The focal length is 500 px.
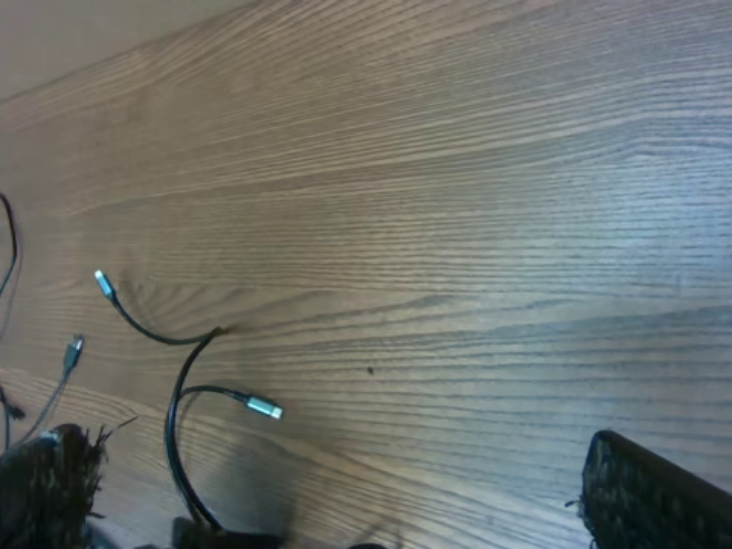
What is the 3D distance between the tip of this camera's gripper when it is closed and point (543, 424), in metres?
0.24

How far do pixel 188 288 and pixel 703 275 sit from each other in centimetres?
40.1

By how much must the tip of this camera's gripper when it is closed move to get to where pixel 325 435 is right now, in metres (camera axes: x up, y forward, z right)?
(-0.089, 0.284, -0.027)

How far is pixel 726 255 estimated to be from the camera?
25.8 centimetres

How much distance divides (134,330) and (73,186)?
209 millimetres

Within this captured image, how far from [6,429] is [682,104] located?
80.8 centimetres

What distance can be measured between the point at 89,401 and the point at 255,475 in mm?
257

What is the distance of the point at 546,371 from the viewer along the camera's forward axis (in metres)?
0.30

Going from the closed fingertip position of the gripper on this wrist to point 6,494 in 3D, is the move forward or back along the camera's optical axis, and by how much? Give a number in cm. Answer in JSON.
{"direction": "back", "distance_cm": 2.8}

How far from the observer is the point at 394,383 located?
0.35m

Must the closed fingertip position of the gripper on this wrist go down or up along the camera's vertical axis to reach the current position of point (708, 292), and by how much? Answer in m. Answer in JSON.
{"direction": "up", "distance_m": 0.025}

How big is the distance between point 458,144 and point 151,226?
1.077 ft

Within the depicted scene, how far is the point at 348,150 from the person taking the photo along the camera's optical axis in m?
0.38

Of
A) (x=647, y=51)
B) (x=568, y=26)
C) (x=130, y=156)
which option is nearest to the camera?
(x=647, y=51)

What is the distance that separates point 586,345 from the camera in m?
0.29

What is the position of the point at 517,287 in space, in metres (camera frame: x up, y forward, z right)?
(-0.008, 0.311, 0.094)

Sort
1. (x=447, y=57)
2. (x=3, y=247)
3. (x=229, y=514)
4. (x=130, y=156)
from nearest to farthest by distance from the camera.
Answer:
(x=447, y=57) < (x=229, y=514) < (x=130, y=156) < (x=3, y=247)

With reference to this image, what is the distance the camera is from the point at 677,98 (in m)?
0.27

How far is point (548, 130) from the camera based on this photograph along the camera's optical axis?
304 mm

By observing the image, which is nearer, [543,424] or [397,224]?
[543,424]

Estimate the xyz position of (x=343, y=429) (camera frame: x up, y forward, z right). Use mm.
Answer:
(-116, 371, -17)

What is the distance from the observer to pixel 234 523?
42.5 cm

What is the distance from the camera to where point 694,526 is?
0.222ft

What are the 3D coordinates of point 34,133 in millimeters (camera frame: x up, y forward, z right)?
(187, 632, -439)

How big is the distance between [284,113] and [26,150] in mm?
453

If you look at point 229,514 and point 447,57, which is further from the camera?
point 229,514
